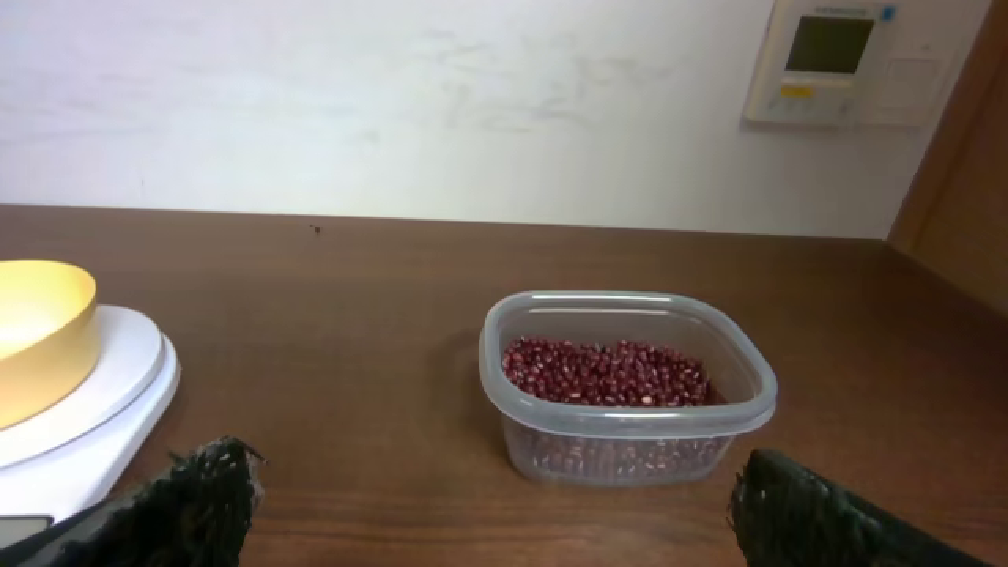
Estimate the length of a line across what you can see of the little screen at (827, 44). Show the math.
Actual size ≈ 7.9 cm
Endpoints: (793, 42), (864, 47)
Apparent size = √((864 − 793)² + (47 − 42)²) = 71 px
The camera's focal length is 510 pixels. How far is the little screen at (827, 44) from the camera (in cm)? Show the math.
Distance from the camera = focal length × actual size ÷ apparent size = 510 × 7.9 ÷ 71 = 56.7 cm
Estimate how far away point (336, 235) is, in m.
0.57
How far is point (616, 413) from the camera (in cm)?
24.8
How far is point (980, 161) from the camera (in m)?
0.55
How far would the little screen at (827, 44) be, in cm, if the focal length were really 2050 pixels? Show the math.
Distance from the camera = focal length × actual size ÷ apparent size = 2050 × 7.9 ÷ 71 = 228.1 cm
